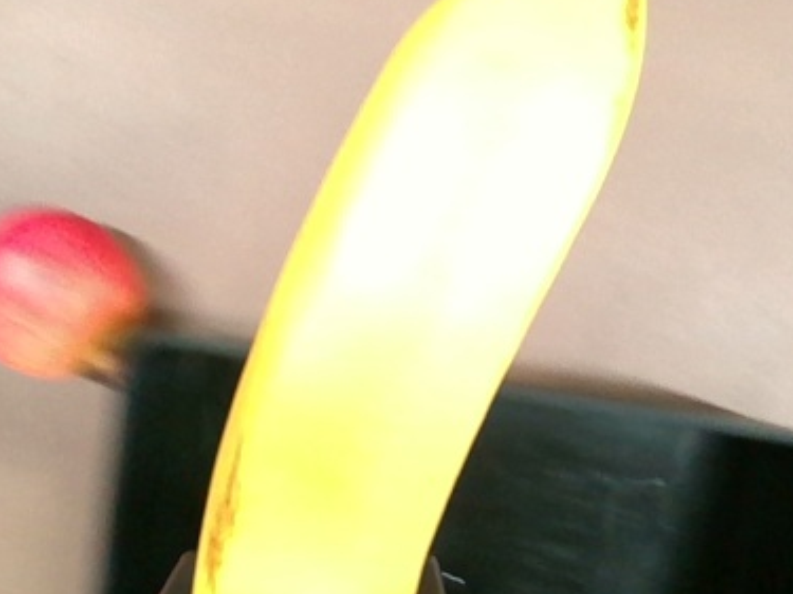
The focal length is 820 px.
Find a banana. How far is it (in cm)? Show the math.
Pixel: (470, 165)
Opposite edges: (266, 315), (490, 397)
Apparent size = √((490 - 266)² + (397 - 315)²) = 239 px
Actual size ≈ 3.4 cm
Distance = focal length · actual size / apparent size = 820 · 3.4 / 239 = 11.7 cm
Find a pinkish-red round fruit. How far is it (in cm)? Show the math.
Pixel: (51, 297)
Opposite edges: (13, 368), (87, 221)
Apparent size = √((87 - 13)² + (368 - 221)²) = 165 px
Actual size ≈ 7.4 cm
Distance = focal length · actual size / apparent size = 820 · 7.4 / 165 = 36.8 cm
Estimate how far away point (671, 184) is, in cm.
41.1
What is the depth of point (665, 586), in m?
0.43
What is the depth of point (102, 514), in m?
0.43
